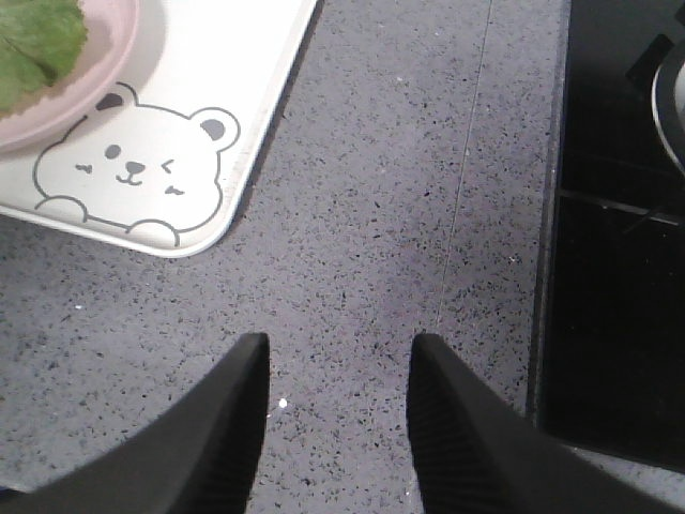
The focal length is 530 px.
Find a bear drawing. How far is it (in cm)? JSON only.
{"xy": [136, 165], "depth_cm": 32.9}
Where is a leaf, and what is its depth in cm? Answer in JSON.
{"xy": [44, 32], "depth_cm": 32.6}
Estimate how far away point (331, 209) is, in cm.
33.0
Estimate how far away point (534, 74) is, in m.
0.387
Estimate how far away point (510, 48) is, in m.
0.397
